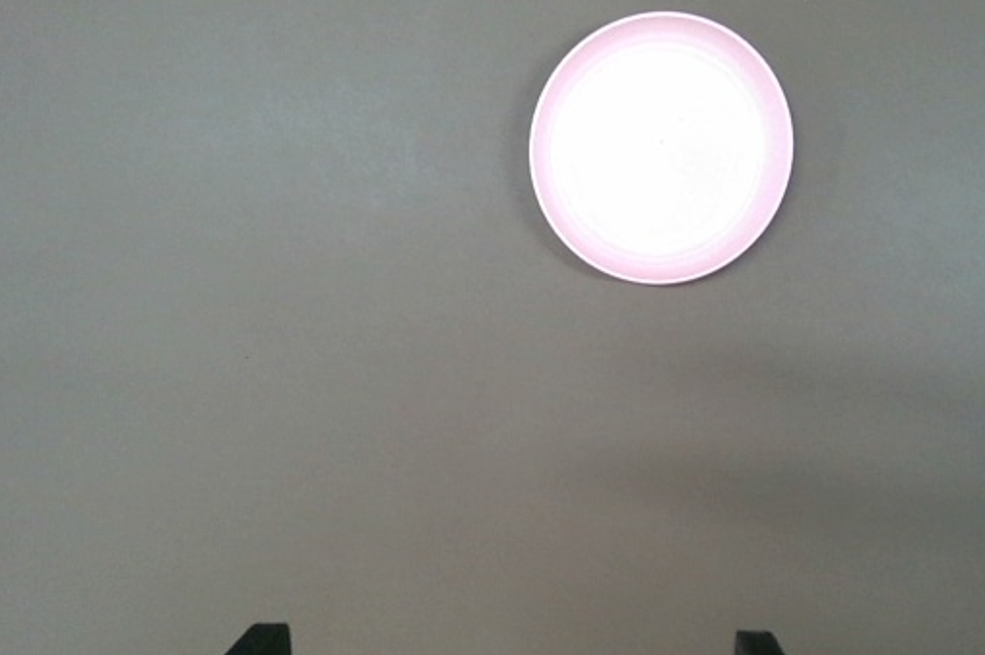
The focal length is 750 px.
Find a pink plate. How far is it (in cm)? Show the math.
Location: (664, 150)
Opposite edges: (661, 12), (661, 285)
Apparent span = 285 - 12 = 273 px
Actual span ≈ 20.0 cm
Depth = focal length * actual span / apparent span = 750 * 20.0 / 273 = 54.9 cm
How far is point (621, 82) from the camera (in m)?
0.57
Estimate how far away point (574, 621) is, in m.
0.67
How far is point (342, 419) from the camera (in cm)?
64.1
